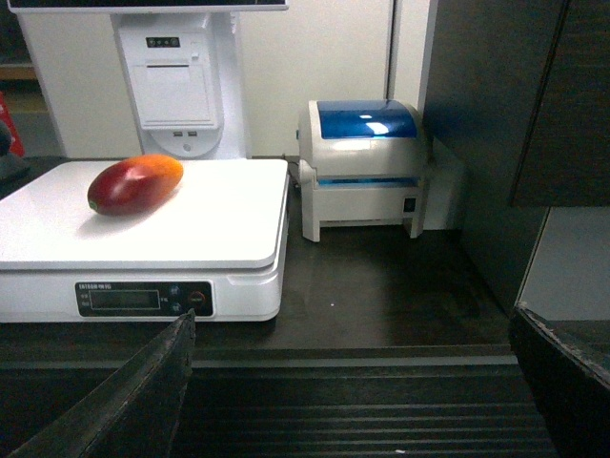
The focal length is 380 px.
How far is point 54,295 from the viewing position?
1.202ft

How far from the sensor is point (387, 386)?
1.344 feet

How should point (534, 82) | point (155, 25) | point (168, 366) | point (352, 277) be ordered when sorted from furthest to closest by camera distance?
1. point (155, 25)
2. point (352, 277)
3. point (534, 82)
4. point (168, 366)

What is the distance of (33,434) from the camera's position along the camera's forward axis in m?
0.413

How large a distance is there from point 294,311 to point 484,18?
32.8 cm

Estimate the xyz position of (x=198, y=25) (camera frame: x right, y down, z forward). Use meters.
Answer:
(-0.159, -0.301, 0.543)

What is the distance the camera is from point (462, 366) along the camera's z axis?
401 mm

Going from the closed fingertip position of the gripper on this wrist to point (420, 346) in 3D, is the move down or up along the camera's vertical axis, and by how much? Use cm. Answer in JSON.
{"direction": "down", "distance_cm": 8.6}

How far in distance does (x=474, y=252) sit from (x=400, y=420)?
0.748 ft

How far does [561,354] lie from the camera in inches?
3.15

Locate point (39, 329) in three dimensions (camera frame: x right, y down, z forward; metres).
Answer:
(-0.278, 0.095, 0.392)

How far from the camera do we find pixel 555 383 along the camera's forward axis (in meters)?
0.081

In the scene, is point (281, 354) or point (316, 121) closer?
point (281, 354)

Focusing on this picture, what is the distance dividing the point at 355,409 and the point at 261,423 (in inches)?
4.14

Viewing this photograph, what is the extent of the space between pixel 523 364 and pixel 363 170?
422mm

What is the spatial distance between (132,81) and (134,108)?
0.142 ft

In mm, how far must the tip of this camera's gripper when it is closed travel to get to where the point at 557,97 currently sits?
231

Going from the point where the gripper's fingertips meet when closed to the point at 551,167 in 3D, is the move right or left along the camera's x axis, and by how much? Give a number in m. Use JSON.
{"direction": "right", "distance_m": 0.157}

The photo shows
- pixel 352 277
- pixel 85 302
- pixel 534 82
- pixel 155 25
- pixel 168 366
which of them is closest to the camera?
pixel 168 366

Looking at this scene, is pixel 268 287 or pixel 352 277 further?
pixel 352 277

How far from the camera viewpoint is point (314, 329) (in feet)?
1.315

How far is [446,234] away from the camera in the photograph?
0.567 metres

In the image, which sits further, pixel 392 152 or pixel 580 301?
pixel 392 152

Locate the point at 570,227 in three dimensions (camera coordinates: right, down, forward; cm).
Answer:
(23.1, -0.9, 33.9)

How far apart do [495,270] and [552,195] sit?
7.26 inches

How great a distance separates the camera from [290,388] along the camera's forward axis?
40.3cm

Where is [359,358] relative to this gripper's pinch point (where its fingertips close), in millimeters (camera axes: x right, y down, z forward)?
(40, 99, 285)
